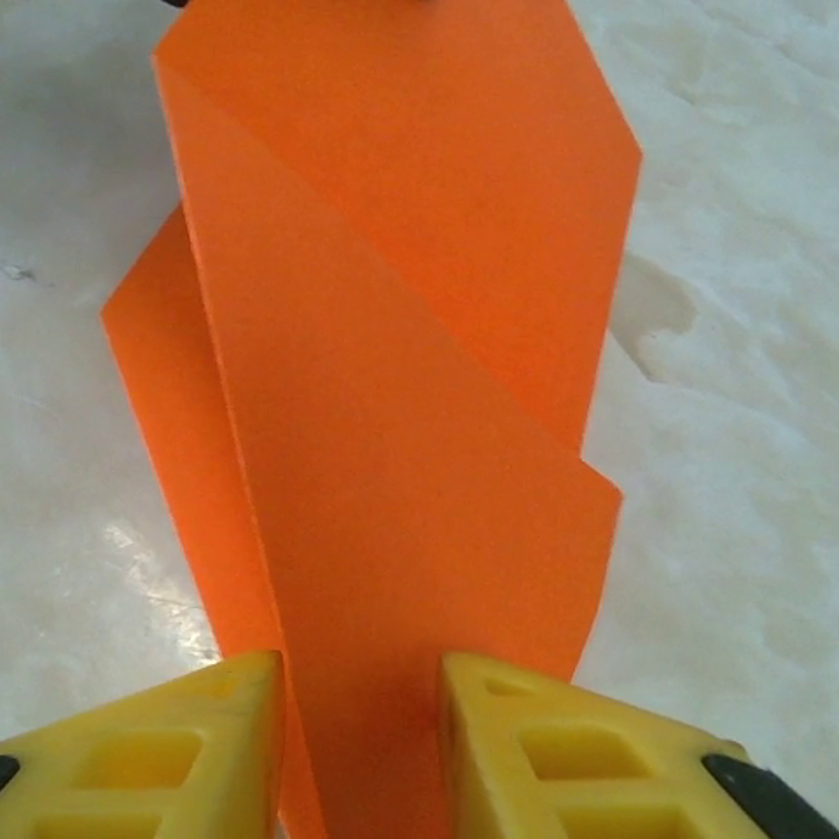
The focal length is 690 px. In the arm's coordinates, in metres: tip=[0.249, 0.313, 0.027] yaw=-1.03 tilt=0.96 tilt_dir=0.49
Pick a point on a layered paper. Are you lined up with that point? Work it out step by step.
Layered paper: pixel (392, 385)
Spot straight below the gripper: (363, 686)
Gap right in the image ≈ 0.003 m
Gap up in the image ≈ 0.036 m
Image right, in the arm's axes = (cos(yaw), sin(yaw)) = (cos(-1.03), sin(-1.03)) = (0.515, -0.857)
Image up, in the arm's axes = (-sin(yaw), cos(yaw)) = (0.857, 0.515)
Move = gap right * image right + gap up * image up = 0.003 * (0.515, -0.857) + 0.036 * (0.857, 0.515) = (0.032, 0.016) m
New position = tip + move = (0.249, 0.313) + (0.032, 0.016) = (0.281, 0.329) m
Distance to move = sqrt(0.032^2 + 0.016^2) = 0.036 m
Lined up (within 0.02 m)? 0.036 >= 0.02, so no
